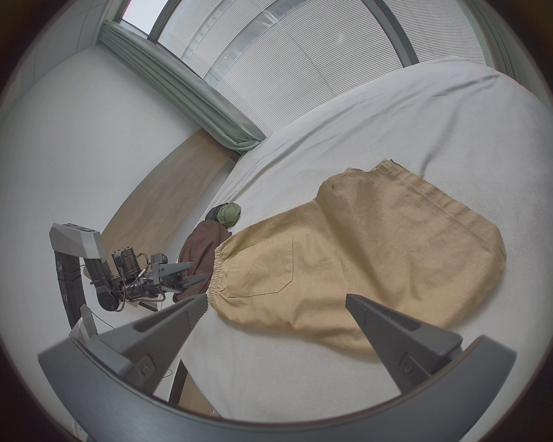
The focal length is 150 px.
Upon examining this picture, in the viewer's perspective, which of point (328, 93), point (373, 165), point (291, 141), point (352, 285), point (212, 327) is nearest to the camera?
point (352, 285)

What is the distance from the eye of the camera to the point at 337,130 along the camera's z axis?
17.43 inches

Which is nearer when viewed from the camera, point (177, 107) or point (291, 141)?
point (291, 141)

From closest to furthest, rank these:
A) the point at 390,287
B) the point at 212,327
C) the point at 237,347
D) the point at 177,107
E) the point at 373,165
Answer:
the point at 390,287 → the point at 237,347 → the point at 373,165 → the point at 212,327 → the point at 177,107

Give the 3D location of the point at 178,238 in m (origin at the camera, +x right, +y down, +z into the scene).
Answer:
(-0.657, 0.113, 0.893)

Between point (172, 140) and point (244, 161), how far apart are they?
0.637 metres

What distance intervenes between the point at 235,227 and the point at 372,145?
480 millimetres

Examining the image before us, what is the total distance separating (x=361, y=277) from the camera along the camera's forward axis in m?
0.170

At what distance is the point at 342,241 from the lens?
21.2cm

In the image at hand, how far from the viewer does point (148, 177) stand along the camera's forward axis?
0.795 m

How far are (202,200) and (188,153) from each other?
0.409 meters

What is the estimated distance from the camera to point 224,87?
3.209 feet

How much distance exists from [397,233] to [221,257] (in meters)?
0.359

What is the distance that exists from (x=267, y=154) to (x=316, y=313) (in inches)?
33.05

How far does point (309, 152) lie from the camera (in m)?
0.473

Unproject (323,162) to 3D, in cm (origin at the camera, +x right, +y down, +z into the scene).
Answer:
(13.2, -16.2, 38.3)

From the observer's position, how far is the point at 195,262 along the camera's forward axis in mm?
474

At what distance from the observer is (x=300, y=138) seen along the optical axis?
0.588 m

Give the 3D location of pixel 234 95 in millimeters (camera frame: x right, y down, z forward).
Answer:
(-359, -1089, 1029)

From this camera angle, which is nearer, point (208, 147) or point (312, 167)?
point (312, 167)

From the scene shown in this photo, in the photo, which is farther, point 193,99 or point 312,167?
point 193,99

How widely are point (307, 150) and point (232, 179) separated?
2.114 ft

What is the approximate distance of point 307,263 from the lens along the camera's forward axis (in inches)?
9.08
